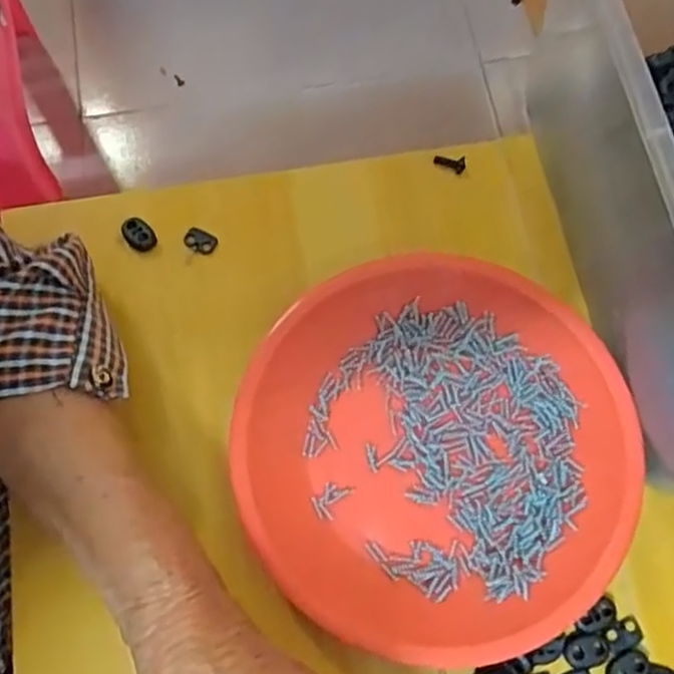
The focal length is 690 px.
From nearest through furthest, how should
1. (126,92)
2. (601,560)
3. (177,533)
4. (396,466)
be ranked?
(177,533), (601,560), (396,466), (126,92)

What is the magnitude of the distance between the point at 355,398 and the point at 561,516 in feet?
0.39

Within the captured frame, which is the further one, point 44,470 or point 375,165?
point 375,165

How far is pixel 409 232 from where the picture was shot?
406 mm

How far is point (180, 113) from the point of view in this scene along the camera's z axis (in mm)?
1042

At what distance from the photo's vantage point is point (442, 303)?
36.7 cm

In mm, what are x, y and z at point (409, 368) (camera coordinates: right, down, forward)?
(39, 17, 365)

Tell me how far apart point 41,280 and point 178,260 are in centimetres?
9.5

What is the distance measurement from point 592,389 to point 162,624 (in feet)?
0.76

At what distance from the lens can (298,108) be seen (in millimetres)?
1055

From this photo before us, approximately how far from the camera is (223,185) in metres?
0.39

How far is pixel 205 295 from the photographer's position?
391mm

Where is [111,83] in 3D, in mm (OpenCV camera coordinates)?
(-328, -369, 1002)

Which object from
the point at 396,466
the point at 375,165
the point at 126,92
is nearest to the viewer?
the point at 396,466

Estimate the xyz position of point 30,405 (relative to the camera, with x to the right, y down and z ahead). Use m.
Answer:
(-0.130, 0.029, 0.292)

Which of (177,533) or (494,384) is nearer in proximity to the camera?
(177,533)

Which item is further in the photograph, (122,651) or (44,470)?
(122,651)

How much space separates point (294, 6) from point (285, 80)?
41.8 cm

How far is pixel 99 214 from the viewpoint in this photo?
1.284 feet

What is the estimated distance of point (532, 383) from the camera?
0.36m

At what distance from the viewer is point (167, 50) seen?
102.7 centimetres

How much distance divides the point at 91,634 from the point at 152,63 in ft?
2.92

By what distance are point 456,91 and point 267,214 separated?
2.283 feet
